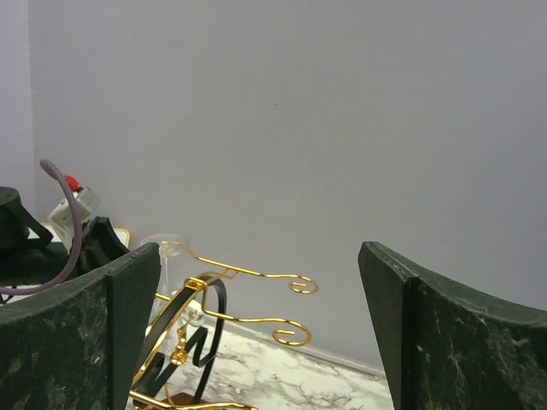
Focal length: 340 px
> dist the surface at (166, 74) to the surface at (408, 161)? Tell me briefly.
Somewhere around 51.4 centimetres.
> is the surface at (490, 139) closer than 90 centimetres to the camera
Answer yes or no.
yes
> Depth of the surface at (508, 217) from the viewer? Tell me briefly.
Roughly 60.0 centimetres from the viewpoint.
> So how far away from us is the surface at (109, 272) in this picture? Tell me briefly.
10.6 centimetres, roughly.
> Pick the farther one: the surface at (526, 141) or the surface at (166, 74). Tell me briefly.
Probably the surface at (166, 74).
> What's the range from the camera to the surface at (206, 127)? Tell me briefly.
It's 69.7 centimetres away.
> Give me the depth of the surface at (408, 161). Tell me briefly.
Estimated at 61.8 centimetres.
